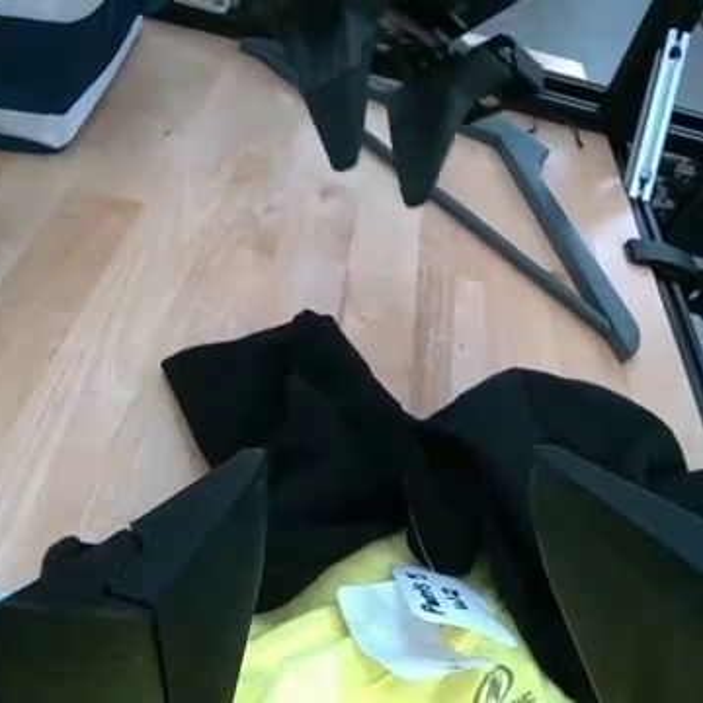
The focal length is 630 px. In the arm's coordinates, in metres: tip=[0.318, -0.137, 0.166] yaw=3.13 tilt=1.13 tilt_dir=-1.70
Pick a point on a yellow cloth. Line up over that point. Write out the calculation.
Yellow cloth: at (305, 664)
Spot straight below the gripper: (286, 659)
Gap right in the image ≈ 0.005 m
Gap up in the image ≈ -0.001 m
Image right, in the arm's axes = (cos(yaw), sin(yaw)) = (cos(3.13), sin(3.13)) = (-1.000, 0.012)
Image up, in the arm's axes = (-sin(yaw), cos(yaw)) = (-0.012, -1.000)
Move = gap right * image right + gap up * image up = 0.005 * (-1.000, 0.012) + (-0.001) * (-0.012, -1.000) = (-0.005, 0.001) m
New position = tip + move = (0.318, -0.137) + (-0.005, 0.001) = (0.313, -0.136) m
Length of the move = sqrt((-0.005)^2 + 0.001^2) = 0.005 m
Lined up before moving (within 0.02 m)? 0.005 < 0.02, so yes
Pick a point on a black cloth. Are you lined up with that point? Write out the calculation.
Black cloth: at (379, 471)
Spot straight below the gripper: (286, 659)
Gap right in the image ≈ 0.033 m
Gap up in the image ≈ 0.073 m
Image right, in the arm's axes = (cos(yaw), sin(yaw)) = (cos(3.13), sin(3.13)) = (-1.000, 0.012)
Image up, in the arm's axes = (-sin(yaw), cos(yaw)) = (-0.012, -1.000)
Move = gap right * image right + gap up * image up = 0.033 * (-1.000, 0.012) + 0.073 * (-0.012, -1.000) = (-0.034, -0.073) m
New position = tip + move = (0.318, -0.137) + (-0.034, -0.073) = (0.284, -0.210) m
Length of the move = sqrt((-0.034)^2 + (-0.073)^2) = 0.081 m
Lined up (within 0.02 m)? 0.081 >= 0.02, so no
